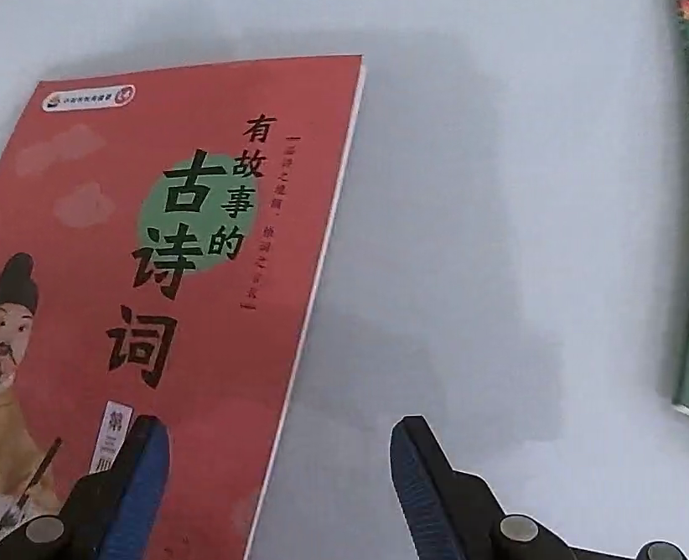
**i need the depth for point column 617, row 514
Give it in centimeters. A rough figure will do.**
About 11 cm.

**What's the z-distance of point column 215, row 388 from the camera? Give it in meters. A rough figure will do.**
About 0.14 m.

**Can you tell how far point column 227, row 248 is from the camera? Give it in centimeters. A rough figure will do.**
About 16 cm.

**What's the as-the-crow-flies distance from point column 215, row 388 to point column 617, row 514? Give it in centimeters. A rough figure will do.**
About 12 cm.

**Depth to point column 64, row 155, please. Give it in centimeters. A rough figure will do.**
About 19 cm.

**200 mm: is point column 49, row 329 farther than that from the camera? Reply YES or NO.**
NO.

